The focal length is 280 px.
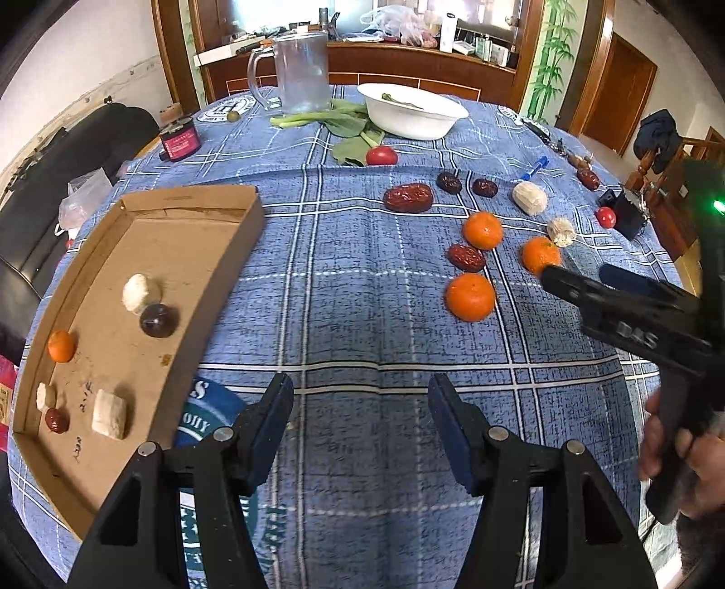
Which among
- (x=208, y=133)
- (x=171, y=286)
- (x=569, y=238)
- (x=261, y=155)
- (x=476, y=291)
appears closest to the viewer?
(x=476, y=291)

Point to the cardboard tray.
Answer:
(218,253)

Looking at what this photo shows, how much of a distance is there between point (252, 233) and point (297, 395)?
13.0 centimetres

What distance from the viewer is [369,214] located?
23.4cm

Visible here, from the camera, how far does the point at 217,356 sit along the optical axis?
16.6 cm

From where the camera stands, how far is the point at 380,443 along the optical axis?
0.14 m

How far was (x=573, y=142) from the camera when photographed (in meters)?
0.40

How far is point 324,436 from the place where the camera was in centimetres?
14.2

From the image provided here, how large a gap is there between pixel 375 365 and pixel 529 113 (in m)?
1.16

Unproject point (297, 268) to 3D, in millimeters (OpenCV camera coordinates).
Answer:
(-47, -27, 203)

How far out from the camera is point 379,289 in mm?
196

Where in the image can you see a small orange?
[61,345]

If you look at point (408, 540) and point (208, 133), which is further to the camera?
point (208, 133)

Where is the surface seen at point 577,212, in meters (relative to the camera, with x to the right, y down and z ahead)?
(0.262, -0.112, 0.249)

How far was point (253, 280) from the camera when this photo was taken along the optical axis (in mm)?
198

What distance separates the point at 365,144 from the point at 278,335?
259mm

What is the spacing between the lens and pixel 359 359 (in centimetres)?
16.6

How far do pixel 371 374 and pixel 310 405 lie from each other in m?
0.04

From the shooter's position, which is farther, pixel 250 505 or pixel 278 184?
pixel 278 184
